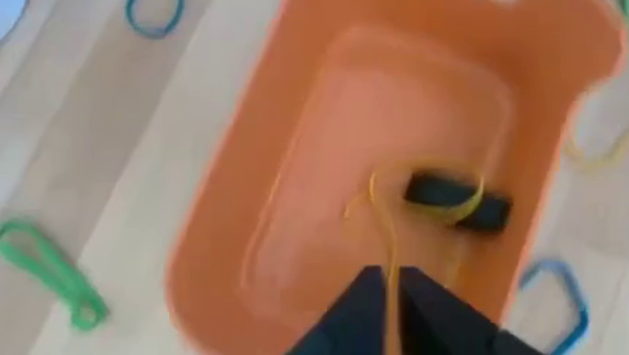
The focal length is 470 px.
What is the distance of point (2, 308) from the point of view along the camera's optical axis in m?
0.250

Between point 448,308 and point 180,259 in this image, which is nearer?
point 448,308

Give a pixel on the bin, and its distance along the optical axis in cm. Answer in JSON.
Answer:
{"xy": [296, 170], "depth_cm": 26.2}

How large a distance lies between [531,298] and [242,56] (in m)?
0.213

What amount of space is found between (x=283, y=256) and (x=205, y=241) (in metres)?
0.063

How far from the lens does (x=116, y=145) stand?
0.877ft

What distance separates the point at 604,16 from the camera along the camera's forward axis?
202mm

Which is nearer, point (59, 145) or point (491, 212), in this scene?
point (491, 212)

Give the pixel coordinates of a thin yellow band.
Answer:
[374, 203]

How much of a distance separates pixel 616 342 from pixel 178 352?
0.787 feet

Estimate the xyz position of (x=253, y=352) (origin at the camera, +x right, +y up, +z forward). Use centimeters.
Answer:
(-2.5, -7.2, 19.0)

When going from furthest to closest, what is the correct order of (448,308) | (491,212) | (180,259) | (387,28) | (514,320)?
(387,28) → (514,320) → (491,212) → (180,259) → (448,308)

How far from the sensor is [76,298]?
9.85 inches

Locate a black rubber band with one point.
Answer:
(457,200)

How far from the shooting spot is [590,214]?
26.3 centimetres

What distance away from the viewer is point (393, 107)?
10.64 inches

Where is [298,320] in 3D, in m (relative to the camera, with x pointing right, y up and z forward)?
(-0.008, -0.076, 0.246)

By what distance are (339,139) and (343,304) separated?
7.48 inches

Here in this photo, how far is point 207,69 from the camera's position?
277 mm

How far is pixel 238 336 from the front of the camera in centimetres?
19.8
